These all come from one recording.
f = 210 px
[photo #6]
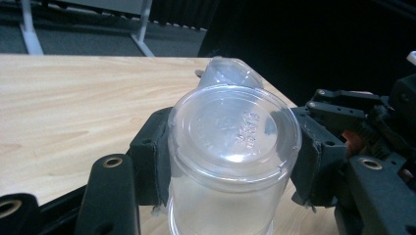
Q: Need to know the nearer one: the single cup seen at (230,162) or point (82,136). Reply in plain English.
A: I'd say the single cup seen at (230,162).
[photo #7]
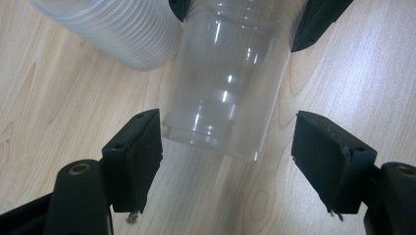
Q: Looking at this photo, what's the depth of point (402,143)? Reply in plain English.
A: Estimated at 15.5 centimeters.
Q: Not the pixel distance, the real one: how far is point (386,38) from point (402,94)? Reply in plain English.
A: roughly 4.6 centimeters
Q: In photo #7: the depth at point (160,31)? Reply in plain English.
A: Approximately 17.1 centimeters.
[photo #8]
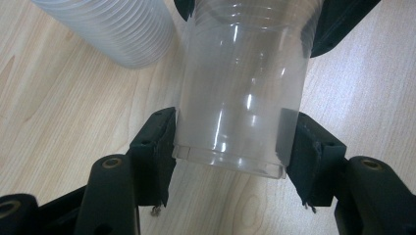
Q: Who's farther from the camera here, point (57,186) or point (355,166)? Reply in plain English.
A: Point (57,186) is the more distant one.
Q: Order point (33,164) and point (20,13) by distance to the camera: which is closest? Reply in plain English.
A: Point (33,164), it seems.
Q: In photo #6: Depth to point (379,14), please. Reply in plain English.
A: Point (379,14) sits about 92.2 centimeters away.
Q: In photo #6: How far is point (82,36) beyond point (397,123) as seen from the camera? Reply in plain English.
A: 140.0 centimeters more distance.
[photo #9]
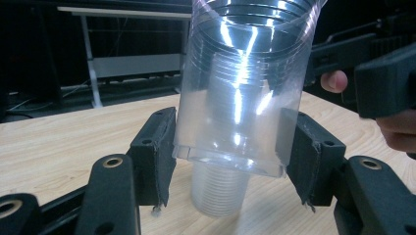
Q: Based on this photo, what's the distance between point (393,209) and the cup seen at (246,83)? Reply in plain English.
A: The distance is about 5.0 centimeters.
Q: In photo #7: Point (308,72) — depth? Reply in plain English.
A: Maybe 17.5 centimeters.
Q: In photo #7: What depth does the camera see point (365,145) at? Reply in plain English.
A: Roughly 6.9 centimeters from the viewpoint.
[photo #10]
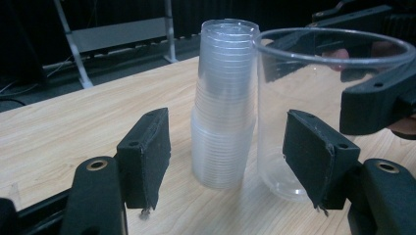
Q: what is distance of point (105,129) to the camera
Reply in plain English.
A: It's about 34.7 centimeters away.
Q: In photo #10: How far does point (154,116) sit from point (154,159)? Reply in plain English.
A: Best guess: 2.1 centimeters.
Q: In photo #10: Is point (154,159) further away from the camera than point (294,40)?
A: nope
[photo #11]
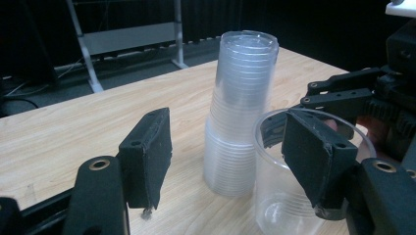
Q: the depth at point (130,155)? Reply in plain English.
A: Around 7.0 centimeters.
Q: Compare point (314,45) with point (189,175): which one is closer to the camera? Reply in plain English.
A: Point (189,175) is closer to the camera.
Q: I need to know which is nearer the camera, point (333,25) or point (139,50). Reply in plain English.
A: Going with point (333,25).
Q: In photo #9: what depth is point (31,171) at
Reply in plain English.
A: 29.1 centimeters from the camera.
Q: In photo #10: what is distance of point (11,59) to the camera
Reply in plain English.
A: About 133.3 centimeters.
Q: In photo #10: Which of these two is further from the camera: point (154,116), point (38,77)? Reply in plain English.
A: Probably point (38,77).
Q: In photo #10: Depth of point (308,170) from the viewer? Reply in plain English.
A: Close to 8.2 centimeters.
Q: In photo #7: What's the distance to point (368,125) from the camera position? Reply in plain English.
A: The camera is 16.1 centimeters from point (368,125).
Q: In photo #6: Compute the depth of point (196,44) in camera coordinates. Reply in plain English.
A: Depth: 238.0 centimeters.
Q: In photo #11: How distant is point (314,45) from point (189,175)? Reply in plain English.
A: Roughly 123.3 centimeters.
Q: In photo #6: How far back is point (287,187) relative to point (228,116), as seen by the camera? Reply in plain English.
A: My estimate is 27.8 centimeters.
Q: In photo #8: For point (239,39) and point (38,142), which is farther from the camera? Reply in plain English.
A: That would be point (38,142).
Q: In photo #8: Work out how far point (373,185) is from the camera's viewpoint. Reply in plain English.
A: Somewhere near 5.9 centimeters.
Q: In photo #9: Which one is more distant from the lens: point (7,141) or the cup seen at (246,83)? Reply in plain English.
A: Looks like point (7,141).
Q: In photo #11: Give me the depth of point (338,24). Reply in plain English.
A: Around 108.0 centimeters.
